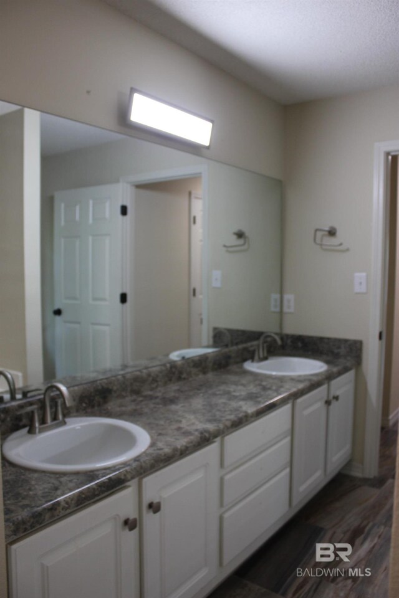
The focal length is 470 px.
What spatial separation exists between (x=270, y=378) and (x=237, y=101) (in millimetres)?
1499

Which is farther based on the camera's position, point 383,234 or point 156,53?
point 383,234

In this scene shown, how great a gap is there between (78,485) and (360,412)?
7.07 ft

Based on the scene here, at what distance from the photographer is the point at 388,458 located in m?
3.20

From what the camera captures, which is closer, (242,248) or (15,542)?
(15,542)

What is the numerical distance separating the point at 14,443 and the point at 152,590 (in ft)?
1.99

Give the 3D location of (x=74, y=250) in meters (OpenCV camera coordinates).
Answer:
(-0.48, -0.19, 1.80)

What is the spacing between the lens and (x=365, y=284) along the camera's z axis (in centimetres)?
279

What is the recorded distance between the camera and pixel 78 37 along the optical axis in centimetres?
165

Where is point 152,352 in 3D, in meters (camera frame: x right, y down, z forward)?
(-0.22, 0.25, 2.18)

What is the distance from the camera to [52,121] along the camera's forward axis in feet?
5.30

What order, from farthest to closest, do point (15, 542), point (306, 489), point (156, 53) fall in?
point (306, 489)
point (156, 53)
point (15, 542)

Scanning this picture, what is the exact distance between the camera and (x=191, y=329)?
95.4 inches

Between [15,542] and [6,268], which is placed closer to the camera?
[15,542]

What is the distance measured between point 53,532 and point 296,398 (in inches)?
53.1

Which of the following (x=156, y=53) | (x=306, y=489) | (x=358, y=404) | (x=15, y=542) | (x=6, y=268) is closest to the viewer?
(x=15, y=542)

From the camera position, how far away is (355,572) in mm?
2021

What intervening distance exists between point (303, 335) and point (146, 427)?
169cm

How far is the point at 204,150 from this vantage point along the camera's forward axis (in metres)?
2.35

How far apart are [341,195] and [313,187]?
193mm

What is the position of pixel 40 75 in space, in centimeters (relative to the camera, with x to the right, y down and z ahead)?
(-52, -73, 153)

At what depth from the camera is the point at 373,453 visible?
2869mm

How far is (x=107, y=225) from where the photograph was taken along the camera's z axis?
194 centimetres
